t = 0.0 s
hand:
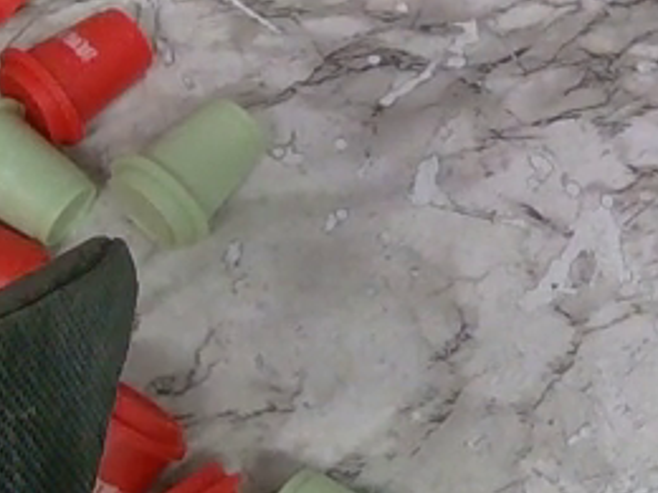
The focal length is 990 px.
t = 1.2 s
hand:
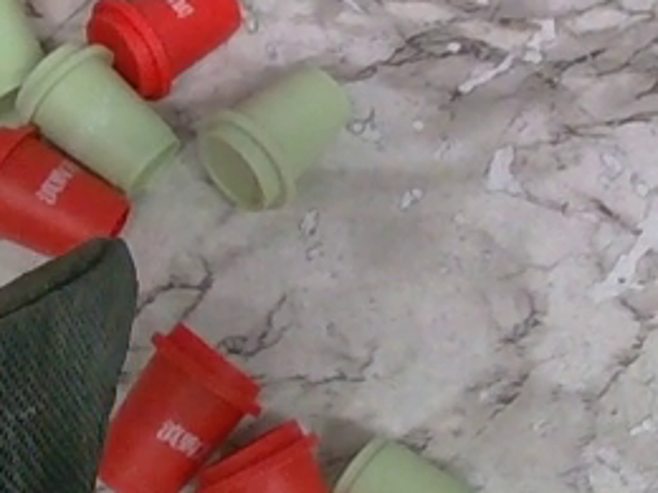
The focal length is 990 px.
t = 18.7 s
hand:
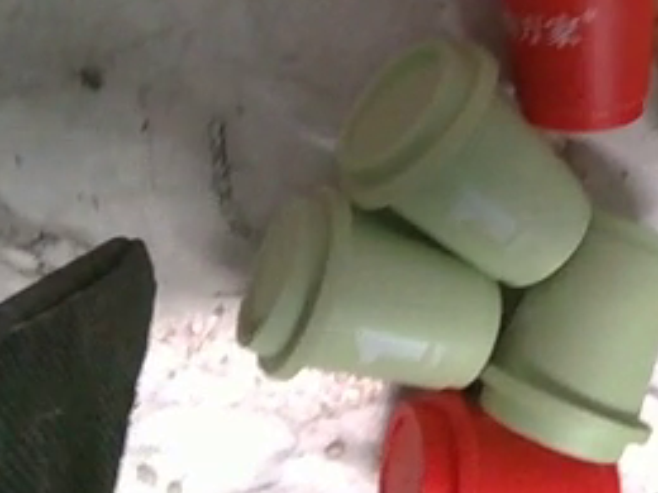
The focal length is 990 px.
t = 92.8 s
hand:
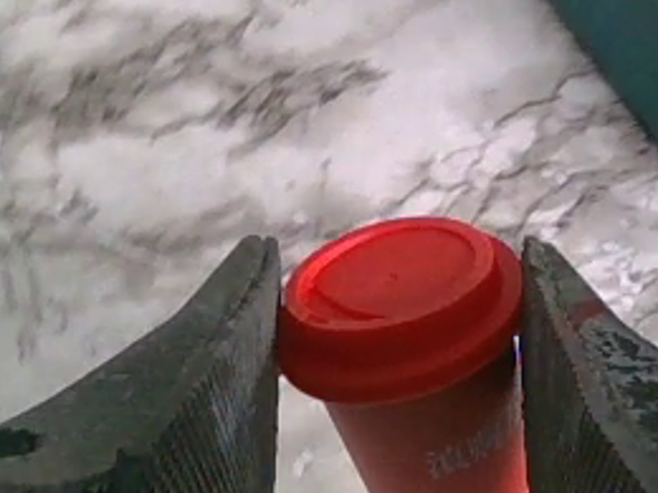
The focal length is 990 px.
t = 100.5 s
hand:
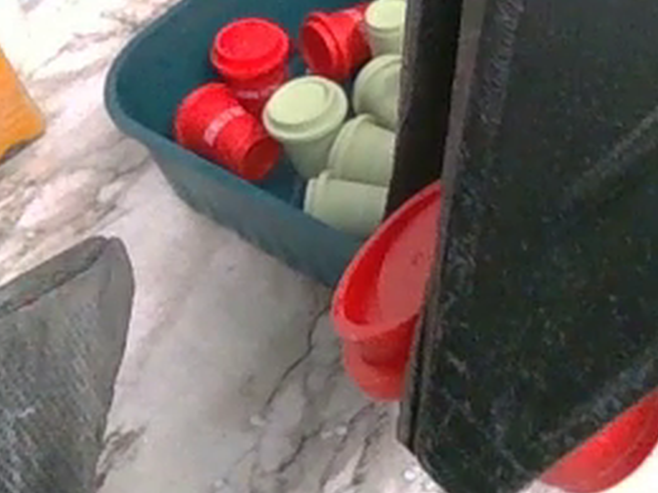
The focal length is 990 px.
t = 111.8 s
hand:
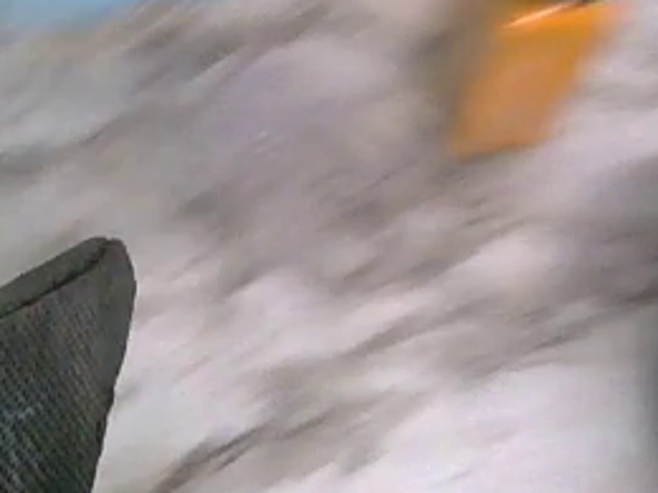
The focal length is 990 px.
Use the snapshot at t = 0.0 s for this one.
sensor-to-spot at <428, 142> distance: 33.1 cm.
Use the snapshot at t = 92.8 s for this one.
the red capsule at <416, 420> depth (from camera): 13.5 cm.
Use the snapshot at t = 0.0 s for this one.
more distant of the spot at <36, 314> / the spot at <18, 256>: The spot at <18, 256>.
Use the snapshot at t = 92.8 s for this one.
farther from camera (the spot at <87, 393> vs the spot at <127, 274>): The spot at <127, 274>.
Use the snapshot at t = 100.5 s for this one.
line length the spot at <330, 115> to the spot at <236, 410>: 12.6 cm.
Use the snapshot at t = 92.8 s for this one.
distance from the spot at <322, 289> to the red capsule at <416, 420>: 2.2 cm.
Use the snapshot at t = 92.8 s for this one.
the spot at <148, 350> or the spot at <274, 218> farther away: The spot at <274, 218>.
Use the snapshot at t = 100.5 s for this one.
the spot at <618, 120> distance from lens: 10.6 cm.
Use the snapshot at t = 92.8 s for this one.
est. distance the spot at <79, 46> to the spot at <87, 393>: 28.9 cm.
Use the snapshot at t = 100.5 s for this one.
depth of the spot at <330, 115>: 41.9 cm.
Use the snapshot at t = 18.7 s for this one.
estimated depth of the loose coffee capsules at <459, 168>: 16.9 cm.
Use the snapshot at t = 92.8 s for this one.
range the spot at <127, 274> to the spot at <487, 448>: 19.4 cm.
